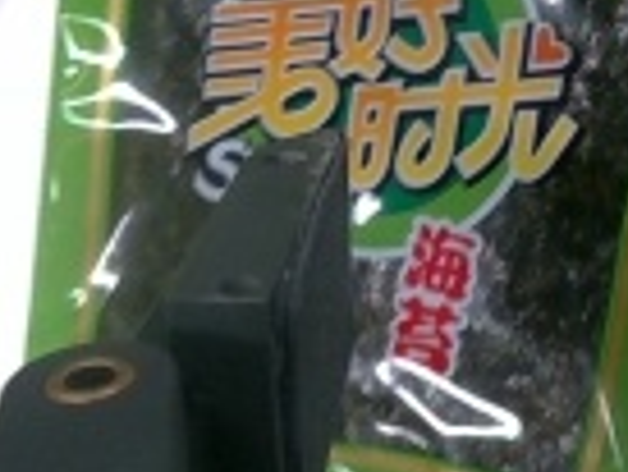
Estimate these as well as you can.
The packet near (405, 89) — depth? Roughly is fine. about 13 centimeters
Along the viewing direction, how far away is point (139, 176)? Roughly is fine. about 16 centimeters
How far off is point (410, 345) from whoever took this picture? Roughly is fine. about 14 centimeters
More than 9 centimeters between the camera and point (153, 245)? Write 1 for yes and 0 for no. 1
